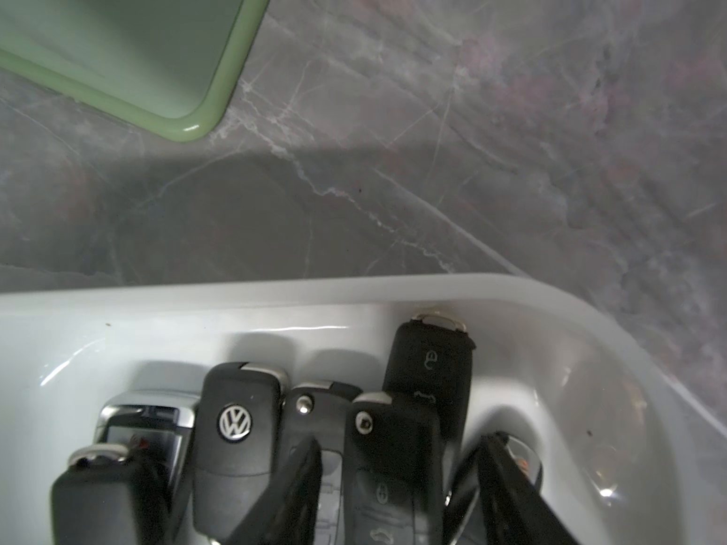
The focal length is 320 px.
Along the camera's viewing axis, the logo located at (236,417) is 0.123 m out.
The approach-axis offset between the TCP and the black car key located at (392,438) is 0.011 m.
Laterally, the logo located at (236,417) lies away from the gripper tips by 0.060 m left.
